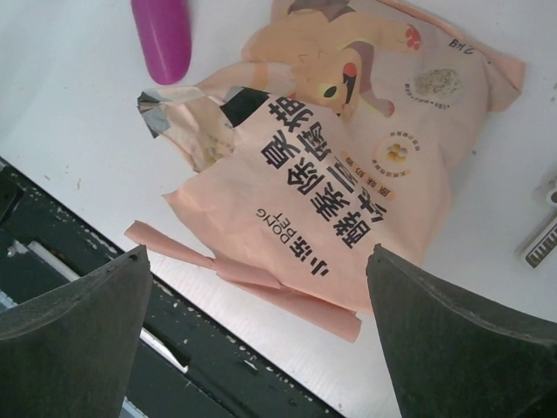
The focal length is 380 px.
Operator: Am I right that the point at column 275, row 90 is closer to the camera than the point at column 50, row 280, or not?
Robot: Yes
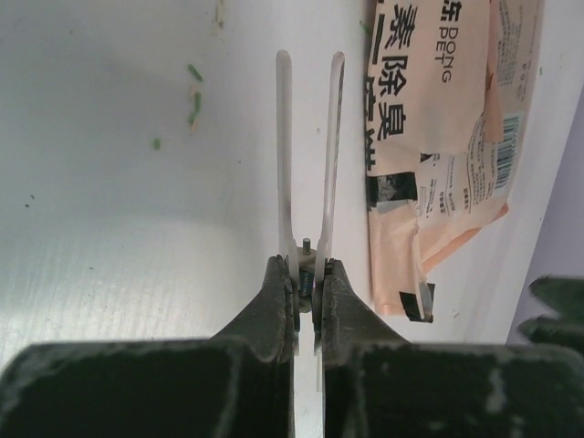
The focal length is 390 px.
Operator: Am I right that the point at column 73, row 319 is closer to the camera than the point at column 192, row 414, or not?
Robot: No
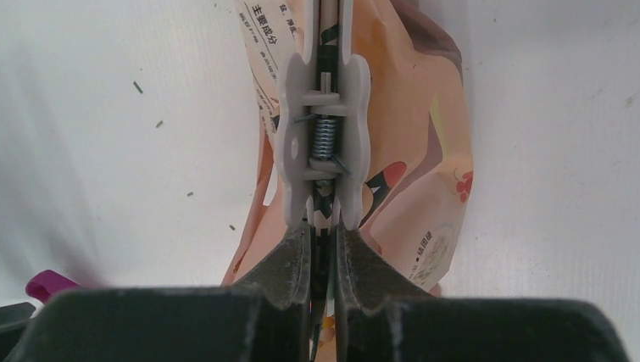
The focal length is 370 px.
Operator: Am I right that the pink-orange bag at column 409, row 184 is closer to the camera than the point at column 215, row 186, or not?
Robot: Yes
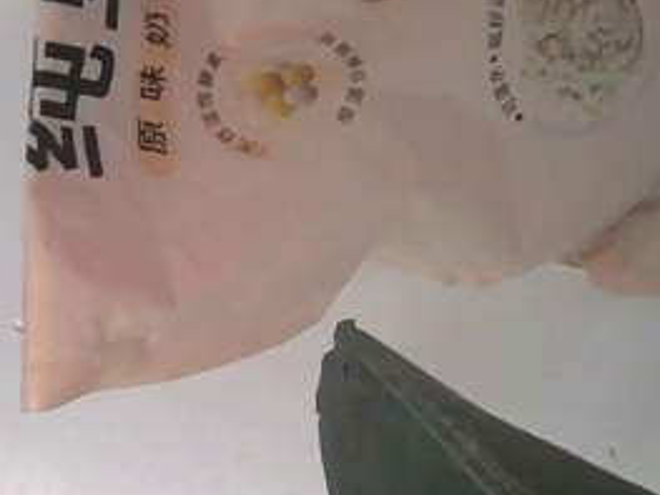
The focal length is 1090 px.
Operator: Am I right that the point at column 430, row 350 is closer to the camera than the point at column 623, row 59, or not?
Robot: No
